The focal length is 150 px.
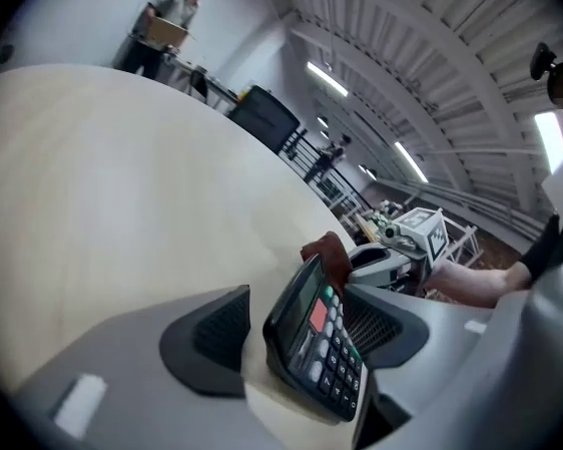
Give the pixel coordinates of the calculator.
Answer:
(317, 346)

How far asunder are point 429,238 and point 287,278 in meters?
0.22

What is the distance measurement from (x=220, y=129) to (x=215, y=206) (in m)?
0.32

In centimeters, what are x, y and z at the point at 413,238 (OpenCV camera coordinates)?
(20.5, 2.4, 18.7)

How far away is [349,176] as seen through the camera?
4390mm

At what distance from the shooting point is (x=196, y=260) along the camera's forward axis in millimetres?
123

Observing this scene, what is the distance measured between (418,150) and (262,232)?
447.5cm

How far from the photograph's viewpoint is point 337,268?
0.19m

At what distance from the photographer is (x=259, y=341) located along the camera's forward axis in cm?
11.0

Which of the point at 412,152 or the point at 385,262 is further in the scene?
the point at 412,152

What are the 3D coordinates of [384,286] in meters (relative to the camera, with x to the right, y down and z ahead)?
(0.149, 0.093, 0.187)

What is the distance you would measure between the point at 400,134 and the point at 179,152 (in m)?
4.62

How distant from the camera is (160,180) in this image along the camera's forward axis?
0.14 metres

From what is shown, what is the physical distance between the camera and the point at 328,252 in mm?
190

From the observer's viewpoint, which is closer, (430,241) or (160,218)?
(160,218)

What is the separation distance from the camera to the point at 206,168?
21.5cm

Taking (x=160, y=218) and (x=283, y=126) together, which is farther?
(x=283, y=126)

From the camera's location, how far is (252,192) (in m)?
0.27
